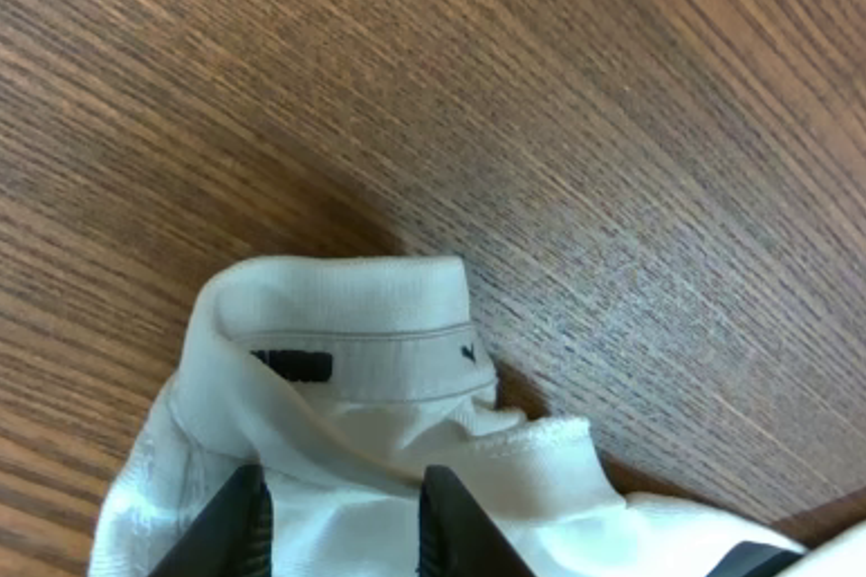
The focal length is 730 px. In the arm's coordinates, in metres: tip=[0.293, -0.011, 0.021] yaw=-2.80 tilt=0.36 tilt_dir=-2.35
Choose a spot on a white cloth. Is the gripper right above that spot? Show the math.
White cloth: at (346, 434)
Spot straight below the gripper: (309, 434)
Error right in the picture ≈ 0.008 m
Error up in the picture ≈ -0.005 m
Picture right, in the arm's axes = (cos(yaw), sin(yaw)) = (cos(-2.80), sin(-2.80)) = (-0.942, -0.335)
Picture up, in the arm's axes = (-sin(yaw), cos(yaw)) = (0.335, -0.942)
Move = error right × picture right + error up × picture up = 0.008 × (-0.942, -0.335) + (-0.005) × (0.335, -0.942) = (-0.009, 0.002) m
New position = tip + move = (0.293, -0.011) + (-0.009, 0.002) = (0.284, -0.009) m
Length of the move = √((-0.009)² + 0.002²) = 0.009 m
Lined up (within 0.02 m)? 0.009 < 0.02, so yes
